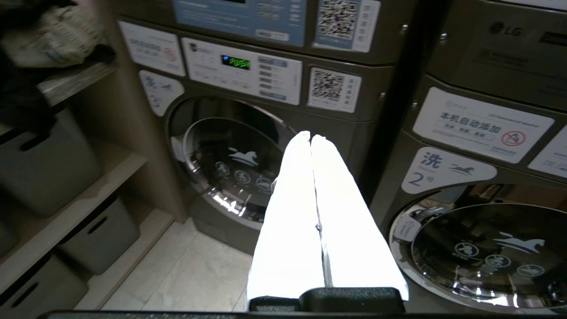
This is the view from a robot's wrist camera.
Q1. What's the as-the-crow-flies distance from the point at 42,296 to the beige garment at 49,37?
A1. 868mm

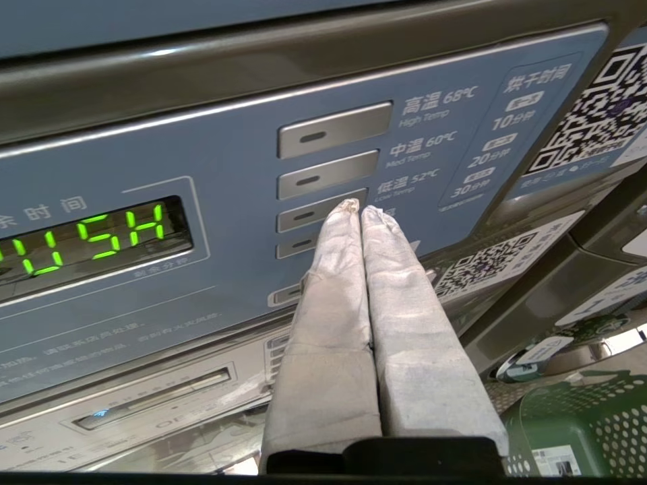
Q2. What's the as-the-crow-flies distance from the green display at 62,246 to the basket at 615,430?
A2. 1164mm

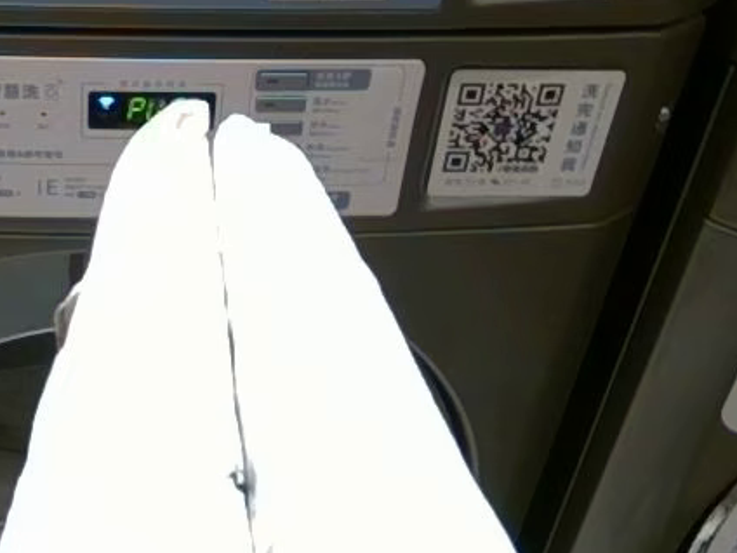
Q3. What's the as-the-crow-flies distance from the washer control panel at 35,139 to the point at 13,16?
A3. 77mm

